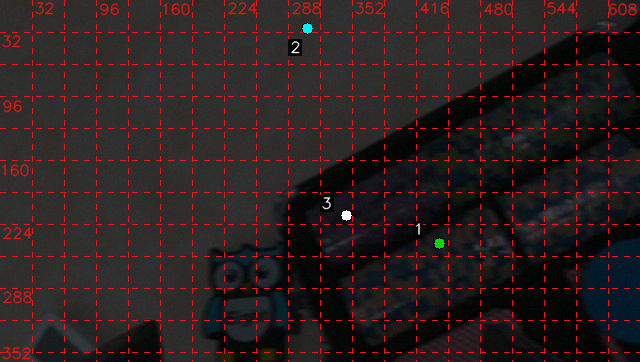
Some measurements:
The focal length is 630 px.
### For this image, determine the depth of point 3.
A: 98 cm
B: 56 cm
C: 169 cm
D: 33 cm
D: 33 cm

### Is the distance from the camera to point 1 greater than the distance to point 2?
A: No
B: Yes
A: No

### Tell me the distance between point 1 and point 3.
5 cm

